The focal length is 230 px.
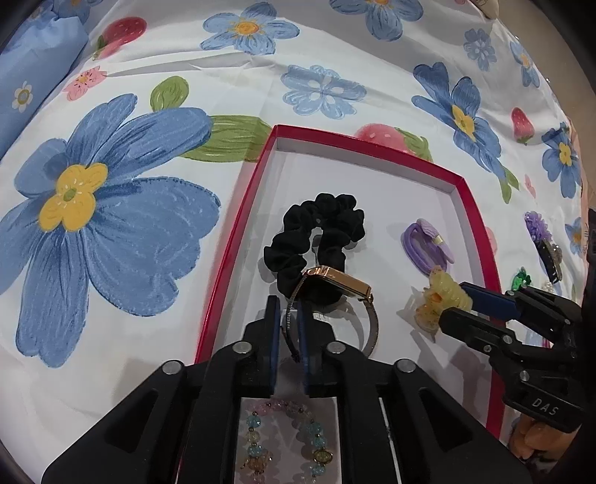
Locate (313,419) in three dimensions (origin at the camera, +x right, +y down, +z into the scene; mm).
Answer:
(15, 100, 103)

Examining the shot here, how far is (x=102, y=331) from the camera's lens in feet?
0.325

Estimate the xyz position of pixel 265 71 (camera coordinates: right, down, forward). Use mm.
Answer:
(-28, -225, 235)

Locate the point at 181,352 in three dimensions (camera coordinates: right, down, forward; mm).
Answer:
(-60, 61, 110)

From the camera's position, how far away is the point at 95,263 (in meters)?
0.117

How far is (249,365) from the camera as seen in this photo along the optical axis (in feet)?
0.239

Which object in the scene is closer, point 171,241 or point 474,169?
point 171,241

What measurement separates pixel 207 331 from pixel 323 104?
277mm

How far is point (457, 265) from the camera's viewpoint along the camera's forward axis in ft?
0.551

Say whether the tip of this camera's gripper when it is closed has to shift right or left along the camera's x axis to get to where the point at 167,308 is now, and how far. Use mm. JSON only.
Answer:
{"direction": "left", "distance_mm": 70}

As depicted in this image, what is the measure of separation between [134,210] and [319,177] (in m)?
0.154

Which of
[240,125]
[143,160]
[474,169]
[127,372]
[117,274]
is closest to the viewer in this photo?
[127,372]

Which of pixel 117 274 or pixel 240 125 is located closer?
pixel 117 274

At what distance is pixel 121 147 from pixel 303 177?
17.4 centimetres

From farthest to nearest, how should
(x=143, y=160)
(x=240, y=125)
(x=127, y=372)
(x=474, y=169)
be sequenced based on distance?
(x=474, y=169)
(x=240, y=125)
(x=143, y=160)
(x=127, y=372)

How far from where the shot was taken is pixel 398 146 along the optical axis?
0.225 m

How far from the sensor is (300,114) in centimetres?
23.6

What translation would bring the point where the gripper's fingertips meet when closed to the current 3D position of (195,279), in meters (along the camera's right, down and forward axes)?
(-0.056, -0.014, 0.000)

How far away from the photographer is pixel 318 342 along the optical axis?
0.083m

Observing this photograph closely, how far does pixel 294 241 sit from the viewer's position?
0.141 meters

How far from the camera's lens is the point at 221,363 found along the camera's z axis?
6.9cm

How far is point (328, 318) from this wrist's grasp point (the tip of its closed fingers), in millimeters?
29

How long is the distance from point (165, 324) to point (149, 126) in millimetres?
184

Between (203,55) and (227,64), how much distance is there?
43 millimetres

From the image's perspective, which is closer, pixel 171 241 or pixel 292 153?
pixel 171 241

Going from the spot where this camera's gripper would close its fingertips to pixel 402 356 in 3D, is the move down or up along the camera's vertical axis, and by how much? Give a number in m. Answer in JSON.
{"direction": "down", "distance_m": 0.040}

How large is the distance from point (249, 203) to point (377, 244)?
100mm
